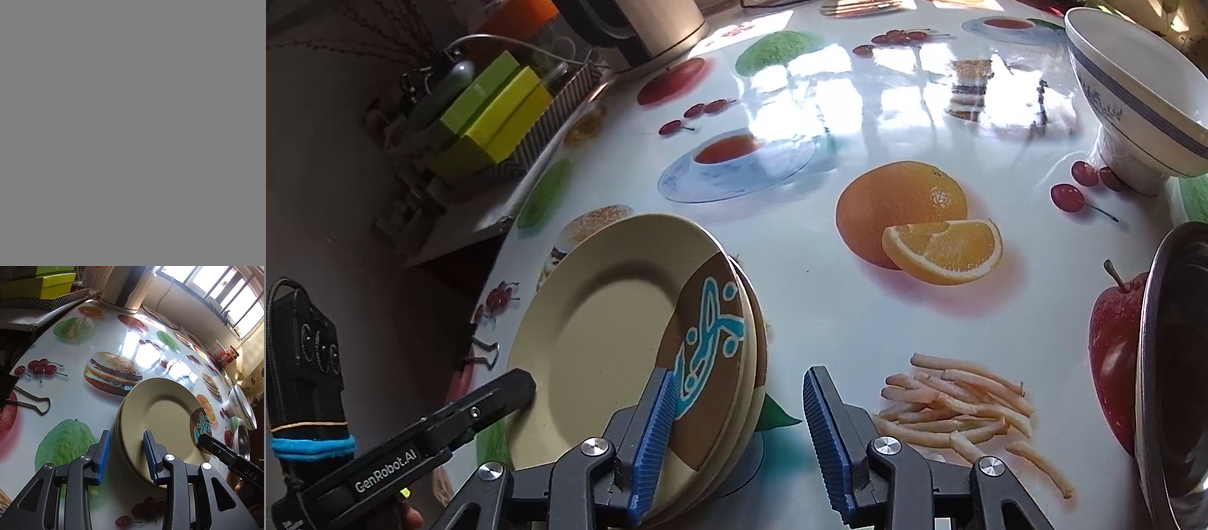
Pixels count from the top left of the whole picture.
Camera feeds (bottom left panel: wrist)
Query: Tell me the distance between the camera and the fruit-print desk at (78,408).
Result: About 0.139 metres.
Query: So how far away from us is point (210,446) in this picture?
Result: About 0.136 metres.
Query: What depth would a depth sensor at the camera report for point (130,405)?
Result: About 0.132 metres.
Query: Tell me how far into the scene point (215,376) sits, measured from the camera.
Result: About 0.405 metres.
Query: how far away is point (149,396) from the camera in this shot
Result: About 0.151 metres.
